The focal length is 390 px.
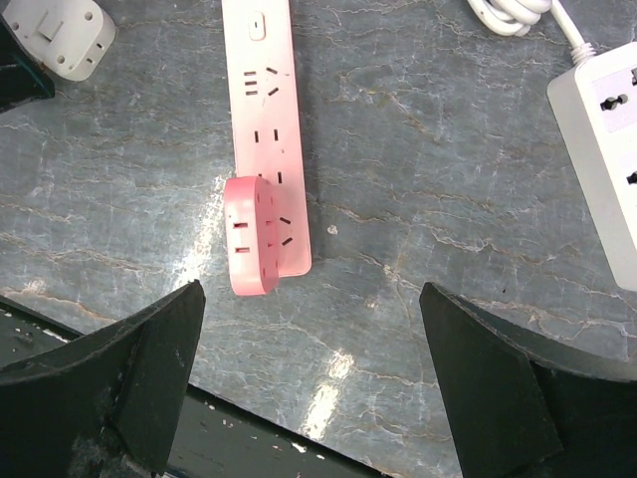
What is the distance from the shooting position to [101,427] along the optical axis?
0.080 meters

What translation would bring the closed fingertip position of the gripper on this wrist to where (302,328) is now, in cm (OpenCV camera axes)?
(-0.9, 4.4, 13.7)

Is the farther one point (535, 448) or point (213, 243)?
point (213, 243)

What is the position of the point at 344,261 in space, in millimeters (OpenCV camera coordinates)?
(20, 16, 282)

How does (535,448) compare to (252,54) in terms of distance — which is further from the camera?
(252,54)

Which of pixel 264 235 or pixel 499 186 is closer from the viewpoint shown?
pixel 264 235

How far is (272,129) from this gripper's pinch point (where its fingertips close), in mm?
142

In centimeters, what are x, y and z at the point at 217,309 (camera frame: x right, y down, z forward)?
(-7.4, 5.1, 28.8)

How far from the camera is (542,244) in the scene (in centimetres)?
27.5

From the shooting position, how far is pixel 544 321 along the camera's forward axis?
0.277 m

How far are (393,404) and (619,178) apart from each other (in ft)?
0.697

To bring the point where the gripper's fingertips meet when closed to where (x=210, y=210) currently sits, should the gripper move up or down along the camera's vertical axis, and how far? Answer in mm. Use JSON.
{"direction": "up", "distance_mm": 42}

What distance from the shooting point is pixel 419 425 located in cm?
28.5

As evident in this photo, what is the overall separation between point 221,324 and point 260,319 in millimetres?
29

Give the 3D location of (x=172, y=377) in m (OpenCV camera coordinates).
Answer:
(-0.044, 0.042, 0.118)

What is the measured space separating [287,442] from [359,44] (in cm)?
29.6

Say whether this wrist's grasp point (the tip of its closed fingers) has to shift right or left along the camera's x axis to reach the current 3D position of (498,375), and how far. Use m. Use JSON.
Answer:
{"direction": "right", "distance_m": 0.043}

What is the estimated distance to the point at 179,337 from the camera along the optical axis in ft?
0.407

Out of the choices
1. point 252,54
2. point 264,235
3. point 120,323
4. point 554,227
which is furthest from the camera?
point 554,227

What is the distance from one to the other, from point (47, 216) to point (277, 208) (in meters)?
0.182

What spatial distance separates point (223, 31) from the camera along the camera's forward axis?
0.279m

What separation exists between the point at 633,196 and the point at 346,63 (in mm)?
206

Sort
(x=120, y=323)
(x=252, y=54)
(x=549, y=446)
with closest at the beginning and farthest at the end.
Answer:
(x=549, y=446) < (x=120, y=323) < (x=252, y=54)

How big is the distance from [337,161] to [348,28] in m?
0.095

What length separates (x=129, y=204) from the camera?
288 mm

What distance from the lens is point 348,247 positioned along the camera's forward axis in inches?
11.09

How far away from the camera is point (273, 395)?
28.9 cm
